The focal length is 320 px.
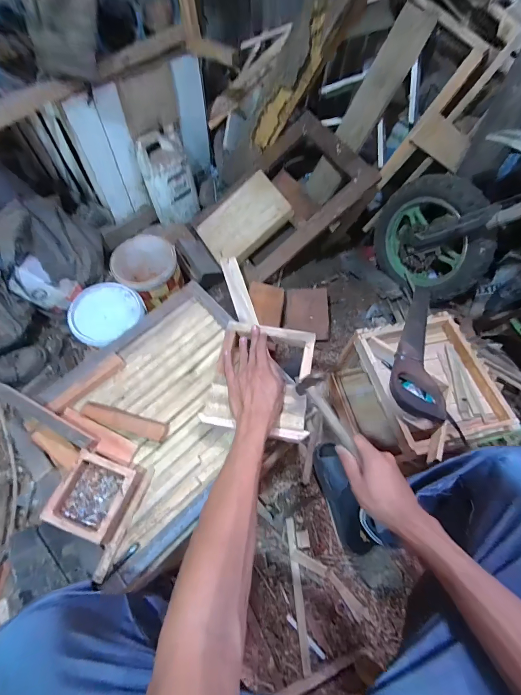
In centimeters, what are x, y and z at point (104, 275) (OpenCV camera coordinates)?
(-50.3, -23.1, 102.1)

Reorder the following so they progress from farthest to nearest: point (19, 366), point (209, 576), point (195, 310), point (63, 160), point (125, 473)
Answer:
point (63, 160) > point (19, 366) > point (195, 310) > point (125, 473) > point (209, 576)

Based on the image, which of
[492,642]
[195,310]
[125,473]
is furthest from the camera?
[195,310]

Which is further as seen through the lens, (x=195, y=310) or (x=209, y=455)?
(x=195, y=310)

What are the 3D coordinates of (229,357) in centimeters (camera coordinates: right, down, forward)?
(-5.1, 1.6, 51.7)

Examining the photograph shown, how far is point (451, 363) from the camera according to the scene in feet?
2.268

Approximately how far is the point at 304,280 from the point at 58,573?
1027 mm

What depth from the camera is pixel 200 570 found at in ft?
0.838

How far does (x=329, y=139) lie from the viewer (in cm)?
100.7

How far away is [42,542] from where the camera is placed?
0.653 m

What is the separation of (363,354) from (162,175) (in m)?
0.906

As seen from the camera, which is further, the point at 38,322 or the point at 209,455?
the point at 38,322

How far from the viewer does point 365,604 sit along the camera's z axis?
67.4 centimetres

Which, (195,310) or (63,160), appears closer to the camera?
(195,310)

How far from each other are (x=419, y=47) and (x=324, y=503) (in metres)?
1.244

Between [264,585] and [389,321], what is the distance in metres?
0.806

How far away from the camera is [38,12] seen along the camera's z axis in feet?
2.296

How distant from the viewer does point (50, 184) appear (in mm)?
1232

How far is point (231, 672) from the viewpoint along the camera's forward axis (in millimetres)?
221

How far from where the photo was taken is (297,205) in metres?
1.172

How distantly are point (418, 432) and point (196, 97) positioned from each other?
1288mm

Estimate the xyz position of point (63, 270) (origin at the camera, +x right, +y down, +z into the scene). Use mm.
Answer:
(-596, -233, 954)

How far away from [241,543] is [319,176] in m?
1.080
